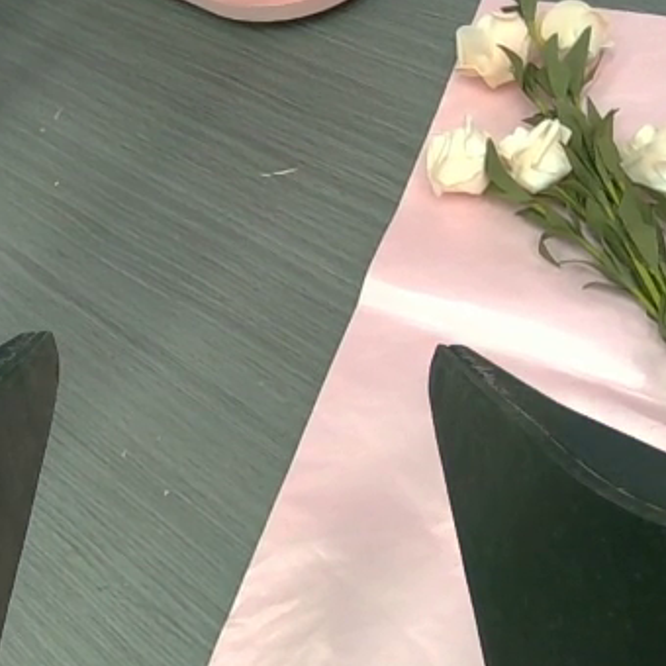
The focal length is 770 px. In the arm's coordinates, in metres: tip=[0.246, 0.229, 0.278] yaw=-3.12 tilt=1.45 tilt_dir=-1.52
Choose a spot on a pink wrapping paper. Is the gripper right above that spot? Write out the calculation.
Pink wrapping paper: pixel (349, 641)
Going straight down, the gripper lands at: (368, 599)
Error right in the image ≈ -0.010 m
Error up in the image ≈ -0.018 m
Image right, in the arm's axes = (cos(yaw), sin(yaw)) = (cos(-3.12), sin(-3.12)) = (-1.000, -0.022)
Image up, in the arm's axes = (-sin(yaw), cos(yaw)) = (0.022, -1.000)
Move = error right × image right + error up × image up = -0.010 × (-1.000, -0.022) + (-0.018) × (0.022, -1.000) = (0.010, 0.018) m
Target = tip + move = (0.246, 0.229) + (0.010, 0.018) = (0.256, 0.247) m
Distance to move = √(0.010² + 0.018²) = 0.021 m
Lined up (within 0.02 m)? 0.021 ≥ 0.02, so no
